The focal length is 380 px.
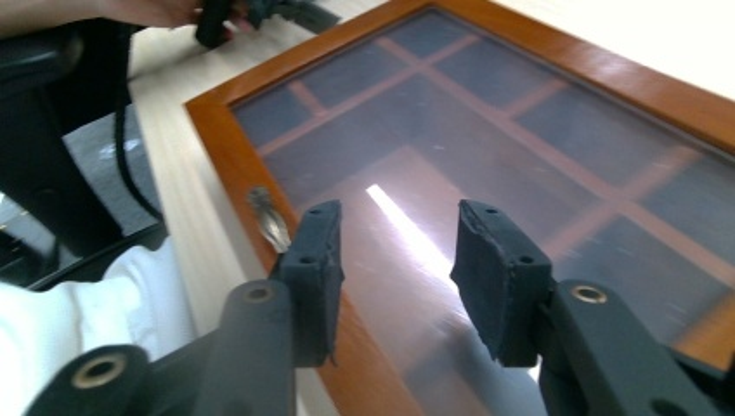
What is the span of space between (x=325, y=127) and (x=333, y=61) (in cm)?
6.4

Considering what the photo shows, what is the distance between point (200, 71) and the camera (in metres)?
0.376

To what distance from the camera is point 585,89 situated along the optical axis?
20.6cm

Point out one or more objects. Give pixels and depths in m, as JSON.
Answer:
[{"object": "box", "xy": [520, 130], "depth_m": 0.202}, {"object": "small metal clasp", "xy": [269, 222], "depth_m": 0.170}]

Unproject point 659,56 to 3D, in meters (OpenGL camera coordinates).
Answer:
(0.207, 0.107, -0.264)

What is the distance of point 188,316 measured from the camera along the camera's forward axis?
294 millimetres

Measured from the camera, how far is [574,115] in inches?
7.84

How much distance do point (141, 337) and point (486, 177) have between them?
281mm

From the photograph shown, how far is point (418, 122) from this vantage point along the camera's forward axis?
21.8cm

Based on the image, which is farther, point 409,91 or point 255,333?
point 409,91

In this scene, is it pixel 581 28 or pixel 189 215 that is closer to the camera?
pixel 189 215

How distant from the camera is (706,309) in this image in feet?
0.401

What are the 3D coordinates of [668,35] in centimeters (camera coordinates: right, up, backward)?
(22.1, 12.6, -27.5)

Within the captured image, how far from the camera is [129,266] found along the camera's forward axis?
1.117ft

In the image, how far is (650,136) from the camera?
182 mm

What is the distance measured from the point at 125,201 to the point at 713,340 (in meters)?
1.534

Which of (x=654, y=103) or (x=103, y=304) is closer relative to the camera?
(x=654, y=103)

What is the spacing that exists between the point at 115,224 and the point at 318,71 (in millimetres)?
385
